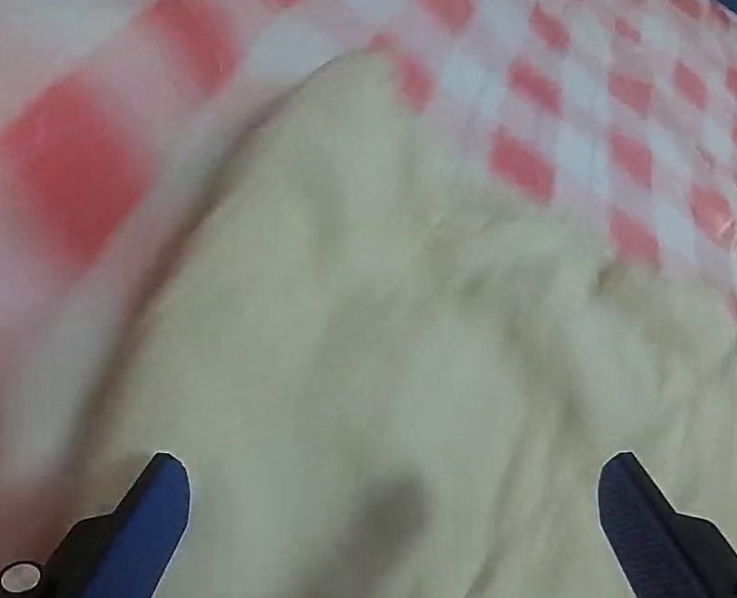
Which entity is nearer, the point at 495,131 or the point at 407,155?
the point at 407,155

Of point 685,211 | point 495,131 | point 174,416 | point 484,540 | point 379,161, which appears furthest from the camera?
point 685,211

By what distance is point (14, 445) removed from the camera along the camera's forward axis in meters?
0.140

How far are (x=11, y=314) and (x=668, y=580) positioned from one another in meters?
0.173

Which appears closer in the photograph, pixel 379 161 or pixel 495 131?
pixel 379 161

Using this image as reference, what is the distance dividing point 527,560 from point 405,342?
0.087m

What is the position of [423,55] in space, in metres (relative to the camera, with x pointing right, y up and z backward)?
(0.037, 0.171, -0.375)

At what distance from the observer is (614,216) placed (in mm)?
412

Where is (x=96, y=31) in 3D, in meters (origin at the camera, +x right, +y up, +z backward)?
(-0.105, 0.103, -0.185)

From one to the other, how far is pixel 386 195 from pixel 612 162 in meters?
0.306

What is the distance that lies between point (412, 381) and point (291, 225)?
0.221ft

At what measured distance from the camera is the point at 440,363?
0.197 meters

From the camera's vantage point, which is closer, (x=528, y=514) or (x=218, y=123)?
(x=528, y=514)

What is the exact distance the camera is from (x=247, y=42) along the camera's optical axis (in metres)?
0.275

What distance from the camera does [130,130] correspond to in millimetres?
197

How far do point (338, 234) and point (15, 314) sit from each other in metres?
0.115

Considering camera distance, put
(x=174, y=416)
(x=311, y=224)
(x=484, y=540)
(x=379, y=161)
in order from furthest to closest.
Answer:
(x=379, y=161) → (x=311, y=224) → (x=484, y=540) → (x=174, y=416)

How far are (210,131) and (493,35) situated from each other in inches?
11.91

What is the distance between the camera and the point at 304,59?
0.302 metres

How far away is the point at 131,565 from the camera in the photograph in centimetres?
8.7

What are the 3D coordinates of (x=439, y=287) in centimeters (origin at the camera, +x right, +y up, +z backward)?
(2.7, 0.5, -22.0)

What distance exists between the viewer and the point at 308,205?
8.03 inches

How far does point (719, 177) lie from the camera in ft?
1.747
